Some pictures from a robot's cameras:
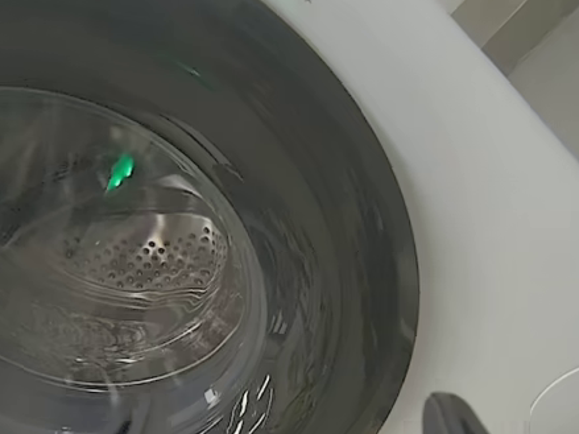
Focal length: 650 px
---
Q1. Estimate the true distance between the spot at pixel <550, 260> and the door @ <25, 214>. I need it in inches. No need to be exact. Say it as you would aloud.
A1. thirteen inches

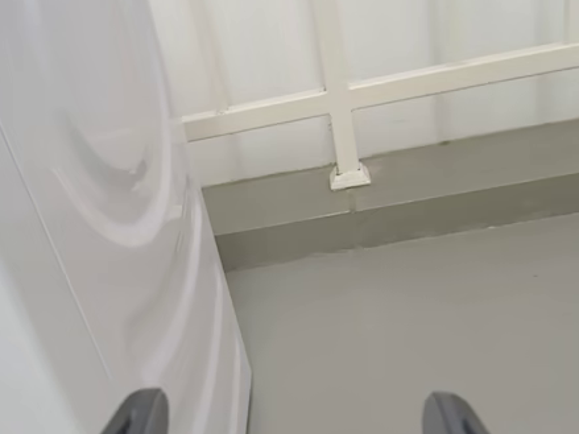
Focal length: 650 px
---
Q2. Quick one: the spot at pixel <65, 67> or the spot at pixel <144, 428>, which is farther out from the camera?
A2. the spot at pixel <65, 67>

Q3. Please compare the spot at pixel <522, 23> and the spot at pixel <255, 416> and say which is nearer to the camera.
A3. the spot at pixel <255, 416>

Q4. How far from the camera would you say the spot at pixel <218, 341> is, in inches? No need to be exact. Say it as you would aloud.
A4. twenty-five inches

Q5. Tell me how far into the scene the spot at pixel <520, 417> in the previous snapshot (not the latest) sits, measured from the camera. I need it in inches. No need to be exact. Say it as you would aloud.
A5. nineteen inches

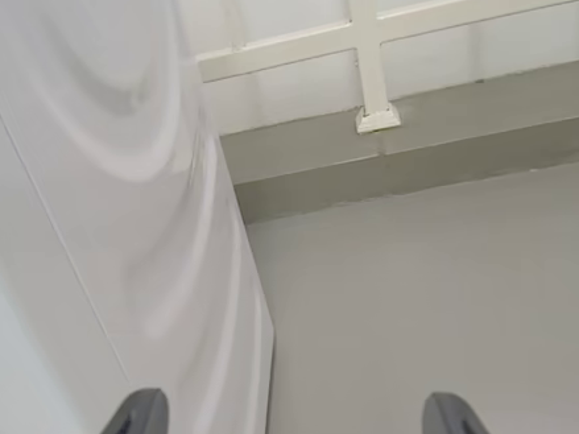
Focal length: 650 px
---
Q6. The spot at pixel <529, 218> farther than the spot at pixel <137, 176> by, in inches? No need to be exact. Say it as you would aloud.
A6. seventeen inches

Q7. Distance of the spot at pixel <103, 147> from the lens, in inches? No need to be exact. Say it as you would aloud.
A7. fourteen inches

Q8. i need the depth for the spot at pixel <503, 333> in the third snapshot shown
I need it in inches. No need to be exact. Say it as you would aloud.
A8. twenty-six inches

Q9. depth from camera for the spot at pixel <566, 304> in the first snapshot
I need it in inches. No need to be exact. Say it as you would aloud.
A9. seventeen inches

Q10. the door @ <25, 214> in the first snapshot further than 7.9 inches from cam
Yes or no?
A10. yes

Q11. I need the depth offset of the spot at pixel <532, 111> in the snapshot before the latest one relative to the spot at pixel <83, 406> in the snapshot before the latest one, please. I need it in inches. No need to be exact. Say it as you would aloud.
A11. thirty-two inches

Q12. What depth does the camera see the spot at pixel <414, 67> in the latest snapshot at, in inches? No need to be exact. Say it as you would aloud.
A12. forty-two inches

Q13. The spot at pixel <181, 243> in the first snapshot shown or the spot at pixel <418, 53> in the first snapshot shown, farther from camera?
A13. the spot at pixel <181, 243> in the first snapshot shown

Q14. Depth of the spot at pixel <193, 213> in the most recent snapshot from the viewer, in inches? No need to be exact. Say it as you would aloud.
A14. nineteen inches

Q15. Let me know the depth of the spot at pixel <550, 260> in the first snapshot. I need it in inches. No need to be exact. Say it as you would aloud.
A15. seventeen inches

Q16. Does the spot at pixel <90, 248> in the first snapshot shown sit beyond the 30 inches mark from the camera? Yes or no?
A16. no

